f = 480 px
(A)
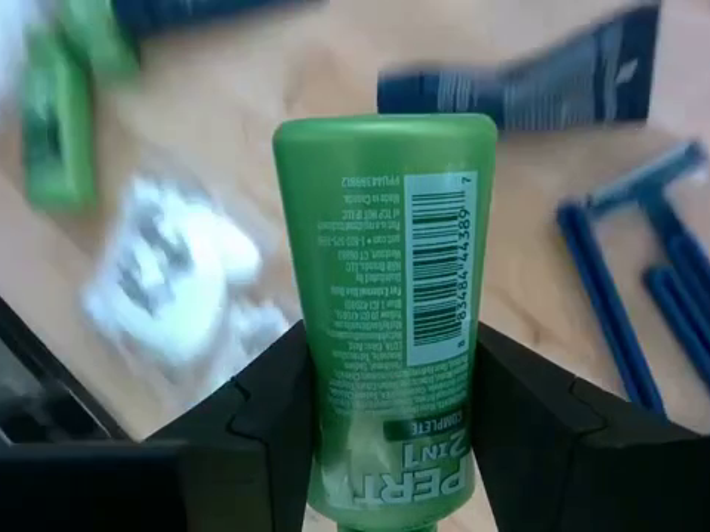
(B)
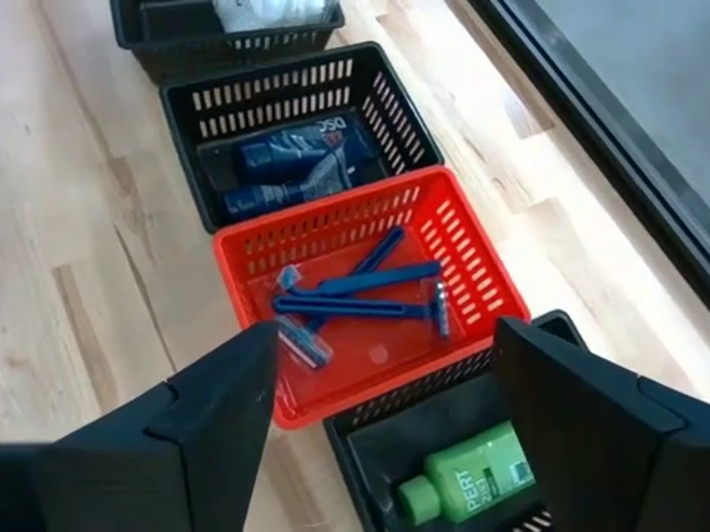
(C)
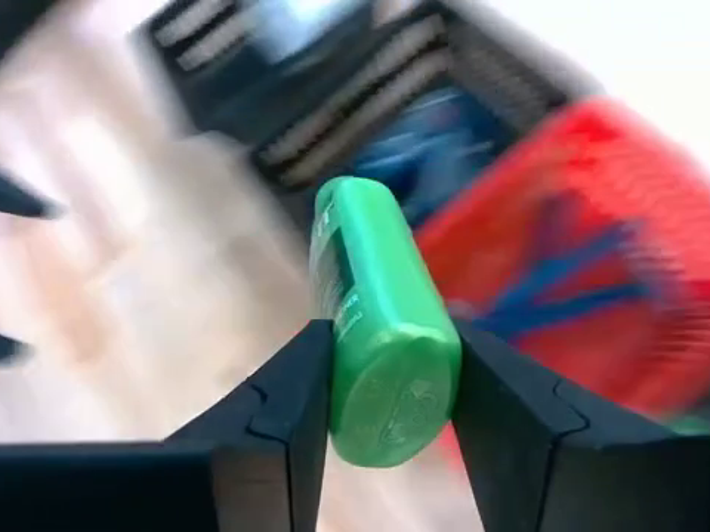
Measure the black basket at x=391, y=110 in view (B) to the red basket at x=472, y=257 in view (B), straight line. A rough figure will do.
0.12 metres
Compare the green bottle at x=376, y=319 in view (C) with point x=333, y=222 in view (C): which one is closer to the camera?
the green bottle at x=376, y=319 in view (C)
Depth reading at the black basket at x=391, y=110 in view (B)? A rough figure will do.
0.34 metres
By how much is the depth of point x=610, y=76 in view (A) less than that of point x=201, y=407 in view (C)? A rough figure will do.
0.13 metres
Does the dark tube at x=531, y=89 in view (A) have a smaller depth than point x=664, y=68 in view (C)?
yes
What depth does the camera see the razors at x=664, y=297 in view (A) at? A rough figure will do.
0.18 metres
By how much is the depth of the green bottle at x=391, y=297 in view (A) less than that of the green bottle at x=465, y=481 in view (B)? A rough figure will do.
0.19 metres
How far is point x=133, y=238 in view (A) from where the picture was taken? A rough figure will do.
0.23 metres
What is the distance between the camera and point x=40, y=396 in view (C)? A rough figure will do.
0.35 metres
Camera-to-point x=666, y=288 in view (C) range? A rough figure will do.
0.23 metres
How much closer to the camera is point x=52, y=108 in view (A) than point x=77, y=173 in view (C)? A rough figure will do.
0.15 metres
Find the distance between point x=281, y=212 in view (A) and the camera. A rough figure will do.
0.23 metres
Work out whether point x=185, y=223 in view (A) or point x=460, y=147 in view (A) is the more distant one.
point x=185, y=223 in view (A)
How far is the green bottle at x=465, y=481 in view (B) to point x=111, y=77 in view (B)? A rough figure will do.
0.37 metres
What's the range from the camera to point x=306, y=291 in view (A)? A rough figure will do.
0.08 metres
